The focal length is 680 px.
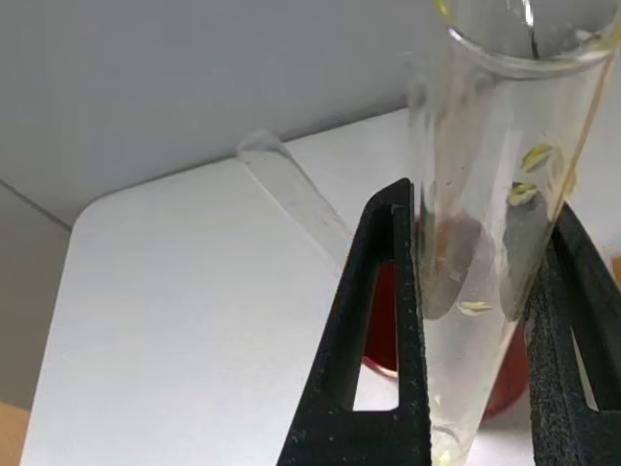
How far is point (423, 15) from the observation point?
1.385 ft

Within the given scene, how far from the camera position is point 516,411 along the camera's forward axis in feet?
1.13

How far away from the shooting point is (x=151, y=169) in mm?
552

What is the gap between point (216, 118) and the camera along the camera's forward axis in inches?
19.78

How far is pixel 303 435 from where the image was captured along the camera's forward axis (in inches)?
3.13

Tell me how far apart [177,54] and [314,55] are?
3.48 inches

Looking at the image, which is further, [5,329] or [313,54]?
[5,329]

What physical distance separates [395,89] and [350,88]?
32mm

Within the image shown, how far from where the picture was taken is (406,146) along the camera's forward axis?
0.47 meters

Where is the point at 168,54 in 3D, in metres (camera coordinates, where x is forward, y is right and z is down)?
(0.452, -0.090, -0.116)

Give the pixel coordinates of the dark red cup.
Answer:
(514, 376)

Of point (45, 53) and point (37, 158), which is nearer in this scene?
point (45, 53)

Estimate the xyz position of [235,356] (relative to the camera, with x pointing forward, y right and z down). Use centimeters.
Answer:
(44.5, -4.6, 7.9)

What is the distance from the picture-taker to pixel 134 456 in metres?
0.44

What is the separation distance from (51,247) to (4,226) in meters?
0.04

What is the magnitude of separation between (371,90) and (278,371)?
0.20 meters

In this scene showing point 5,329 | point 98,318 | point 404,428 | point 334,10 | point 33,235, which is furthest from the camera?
point 5,329

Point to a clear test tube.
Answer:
[516, 94]

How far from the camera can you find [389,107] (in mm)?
492
